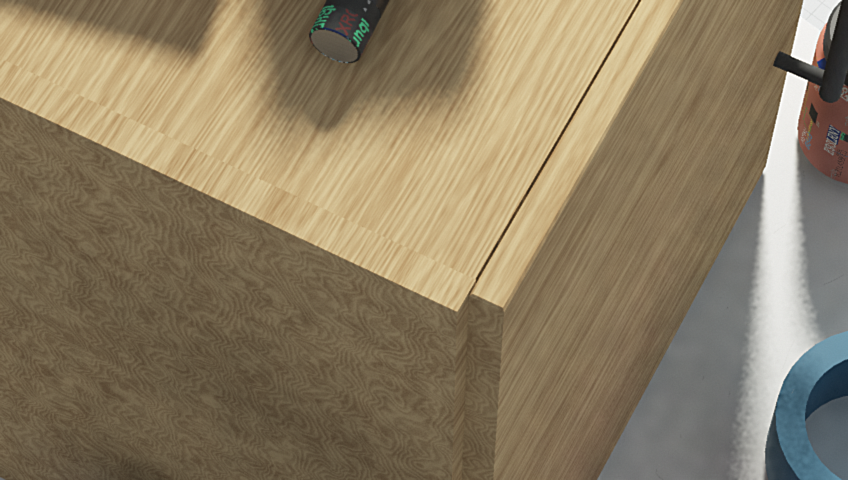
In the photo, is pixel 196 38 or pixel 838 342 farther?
pixel 838 342

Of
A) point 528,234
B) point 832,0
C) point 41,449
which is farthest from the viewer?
point 832,0

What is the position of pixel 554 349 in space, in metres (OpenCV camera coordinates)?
(0.053, 0.044, 1.104)

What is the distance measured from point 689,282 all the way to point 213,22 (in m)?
0.440

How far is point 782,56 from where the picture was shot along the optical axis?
4.381 ft

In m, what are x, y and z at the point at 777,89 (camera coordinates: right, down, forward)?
(0.180, -0.077, 1.392)

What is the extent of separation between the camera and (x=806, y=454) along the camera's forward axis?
1.353 meters

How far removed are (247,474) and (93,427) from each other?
0.091 metres

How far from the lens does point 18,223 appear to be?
1104 mm

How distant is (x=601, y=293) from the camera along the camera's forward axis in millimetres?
1153

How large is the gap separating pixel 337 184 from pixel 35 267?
0.194 m

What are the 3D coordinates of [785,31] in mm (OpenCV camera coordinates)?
(176, -101, 1328)

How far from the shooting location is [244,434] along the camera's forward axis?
46.24 inches

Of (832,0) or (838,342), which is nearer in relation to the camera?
(838,342)

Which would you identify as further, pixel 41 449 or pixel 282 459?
pixel 41 449

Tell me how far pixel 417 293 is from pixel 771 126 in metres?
0.502

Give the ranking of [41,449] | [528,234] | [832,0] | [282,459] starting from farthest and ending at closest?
[832,0], [41,449], [282,459], [528,234]

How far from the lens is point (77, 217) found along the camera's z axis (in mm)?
1069

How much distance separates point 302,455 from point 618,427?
270mm

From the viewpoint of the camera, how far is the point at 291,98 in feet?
3.320

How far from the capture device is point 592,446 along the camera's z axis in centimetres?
132.7

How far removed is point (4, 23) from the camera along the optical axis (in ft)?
3.371

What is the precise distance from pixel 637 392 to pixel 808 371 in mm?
88
